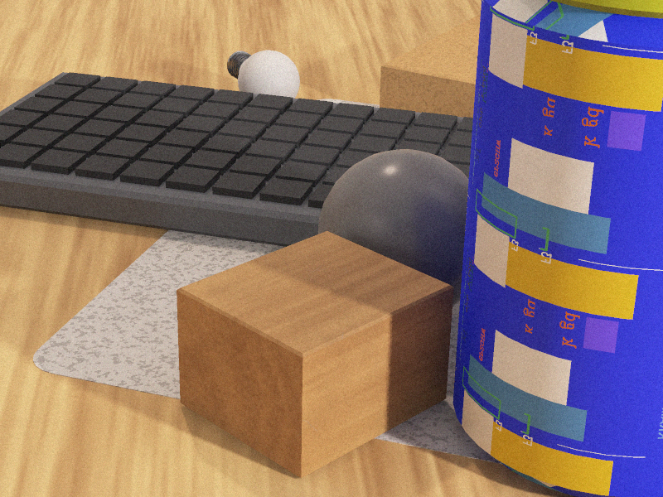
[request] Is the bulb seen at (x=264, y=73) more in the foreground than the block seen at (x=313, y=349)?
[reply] No
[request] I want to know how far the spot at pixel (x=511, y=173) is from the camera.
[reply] About 321 millimeters from the camera.
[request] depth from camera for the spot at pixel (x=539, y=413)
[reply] About 337 millimeters.
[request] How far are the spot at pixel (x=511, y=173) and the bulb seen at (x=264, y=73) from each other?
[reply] Roughly 300 millimeters.
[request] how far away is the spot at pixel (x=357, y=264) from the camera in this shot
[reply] The depth is 385 millimeters.
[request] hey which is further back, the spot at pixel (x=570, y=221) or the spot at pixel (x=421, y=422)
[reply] Probably the spot at pixel (x=421, y=422).
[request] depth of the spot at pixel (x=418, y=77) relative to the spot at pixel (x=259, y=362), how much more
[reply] The spot at pixel (x=418, y=77) sits 251 millimeters further back.
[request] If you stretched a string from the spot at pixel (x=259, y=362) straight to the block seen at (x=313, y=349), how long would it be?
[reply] I'd say 19 millimeters.
